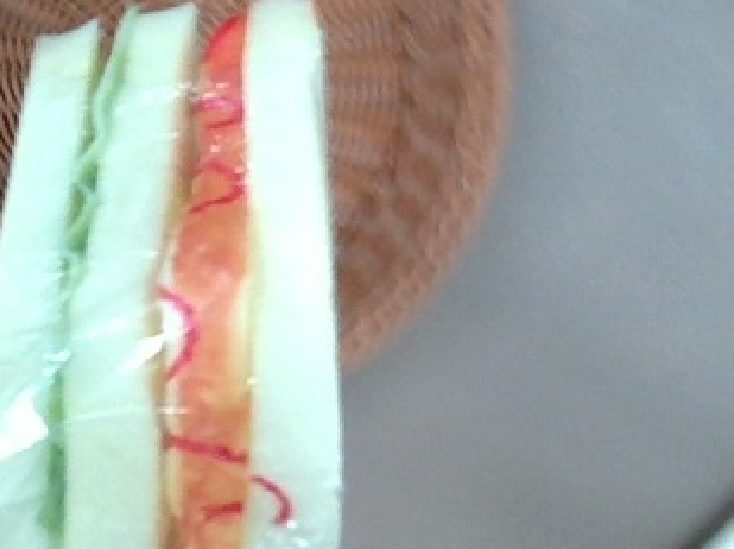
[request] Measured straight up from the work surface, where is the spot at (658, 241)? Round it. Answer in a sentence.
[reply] It's 0 inches up.
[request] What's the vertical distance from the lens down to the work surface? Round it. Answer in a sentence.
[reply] The camera is at 17 inches.
